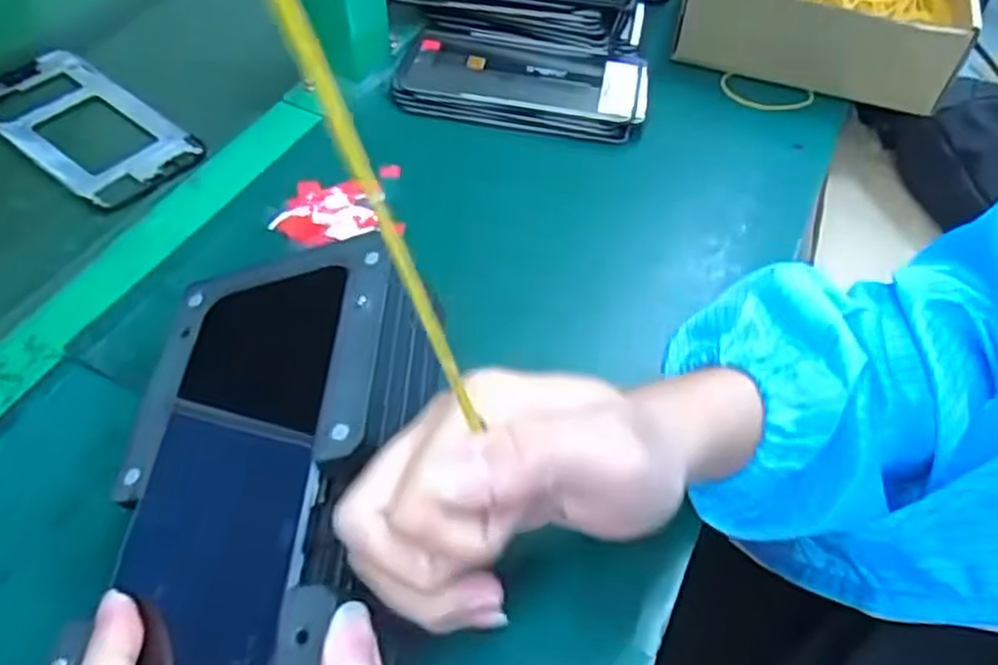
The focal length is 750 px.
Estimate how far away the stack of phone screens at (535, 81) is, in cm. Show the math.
Edges: (394, 71), (649, 103)
Actual span: about 17.8 cm
Span in pixels = sqrt((649 - 394)^2 + (103 - 71)^2) = 257 px
Distance = focal length * actual span / span in pixels = 750 * 17.8 / 257 = 51.9 cm
